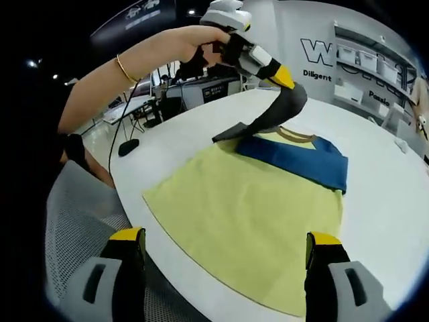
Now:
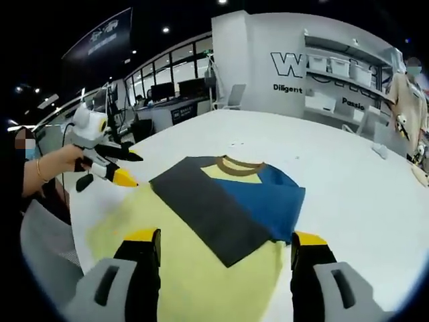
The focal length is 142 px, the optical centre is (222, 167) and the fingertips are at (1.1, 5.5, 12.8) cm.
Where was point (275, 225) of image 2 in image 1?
[332, 179]
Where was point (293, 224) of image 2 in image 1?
[344, 181]
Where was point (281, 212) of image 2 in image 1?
[334, 172]
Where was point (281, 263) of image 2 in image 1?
[341, 207]
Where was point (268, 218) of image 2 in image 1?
[326, 174]
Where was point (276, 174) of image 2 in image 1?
[326, 144]
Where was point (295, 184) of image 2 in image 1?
[340, 154]
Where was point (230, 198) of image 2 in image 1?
[294, 157]
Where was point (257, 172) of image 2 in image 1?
[311, 141]
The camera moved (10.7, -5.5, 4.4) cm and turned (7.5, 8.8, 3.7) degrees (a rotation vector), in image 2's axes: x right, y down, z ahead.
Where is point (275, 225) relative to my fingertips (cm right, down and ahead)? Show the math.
Same point in image 1: (332, 179)
Lens distortion: too large to triangulate
Estimated depth ~ 21.6 cm
Right of the camera ~ 9.1 cm
Down from the camera ~ 9.8 cm
From the fingertips = (right, down, depth) - fingertips = (9.1, 9.8, 21.6) - (1.1, 5.5, 12.8) = (8.0, 4.3, 8.8) cm
Would closing now pinch that exact spot? no
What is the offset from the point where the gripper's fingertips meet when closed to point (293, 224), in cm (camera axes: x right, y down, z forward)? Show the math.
Same point in image 1: (344, 181)
Lens distortion: too large to triangulate
Estimated depth ~ 20.5 cm
Right of the camera ~ 12.2 cm
Down from the camera ~ 9.6 cm
From the fingertips = (right, down, depth) - fingertips = (12.2, 9.6, 20.5) - (1.1, 5.5, 12.8) = (11.1, 4.1, 7.7) cm
Would closing now pinch that exact spot? no
